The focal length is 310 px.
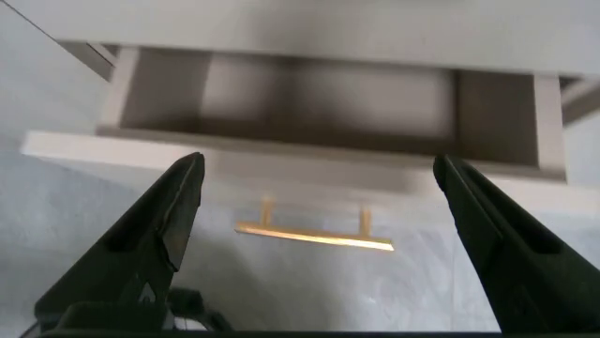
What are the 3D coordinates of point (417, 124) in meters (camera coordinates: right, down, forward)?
(0.141, -0.052, 0.365)

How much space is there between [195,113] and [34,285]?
683 millimetres

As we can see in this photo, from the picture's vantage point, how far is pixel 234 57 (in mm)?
402

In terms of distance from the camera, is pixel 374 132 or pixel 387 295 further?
pixel 387 295

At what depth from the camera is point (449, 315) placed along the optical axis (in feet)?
2.005

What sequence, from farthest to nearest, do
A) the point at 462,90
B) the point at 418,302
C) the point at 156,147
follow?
the point at 418,302 > the point at 462,90 > the point at 156,147

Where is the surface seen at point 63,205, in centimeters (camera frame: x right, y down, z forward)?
(-59.4, 9.4, 76.6)

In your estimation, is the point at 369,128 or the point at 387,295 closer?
the point at 369,128

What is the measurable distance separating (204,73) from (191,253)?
1.515ft

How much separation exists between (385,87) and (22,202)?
925mm

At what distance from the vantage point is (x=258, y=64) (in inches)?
15.72

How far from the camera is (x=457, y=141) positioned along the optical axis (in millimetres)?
357

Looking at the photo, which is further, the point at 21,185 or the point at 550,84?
the point at 21,185

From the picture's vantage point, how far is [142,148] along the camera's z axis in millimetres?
211

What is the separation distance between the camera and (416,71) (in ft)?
1.232

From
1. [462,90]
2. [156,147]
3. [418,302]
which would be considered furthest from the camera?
[418,302]

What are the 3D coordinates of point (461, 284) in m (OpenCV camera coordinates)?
(0.333, 0.238, 0.623)

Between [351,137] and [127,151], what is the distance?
0.243 meters

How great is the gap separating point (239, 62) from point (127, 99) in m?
0.173

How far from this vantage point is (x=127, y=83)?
0.861 ft

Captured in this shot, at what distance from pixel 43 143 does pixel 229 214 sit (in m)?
0.511

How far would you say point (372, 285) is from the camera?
63.9cm

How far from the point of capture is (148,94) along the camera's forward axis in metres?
0.289
